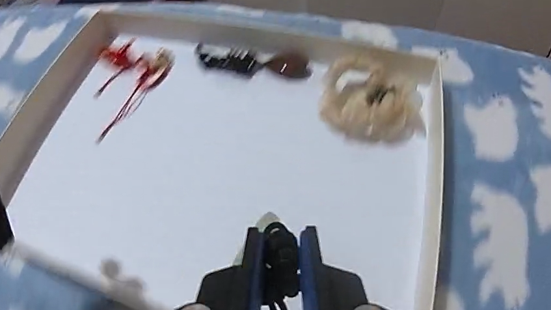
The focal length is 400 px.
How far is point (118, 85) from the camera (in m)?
0.342
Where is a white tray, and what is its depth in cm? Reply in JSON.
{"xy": [138, 212], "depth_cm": 26.9}
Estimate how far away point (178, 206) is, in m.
0.272
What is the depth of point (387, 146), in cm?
29.9
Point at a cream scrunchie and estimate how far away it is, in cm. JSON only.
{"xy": [380, 107], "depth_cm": 29.4}
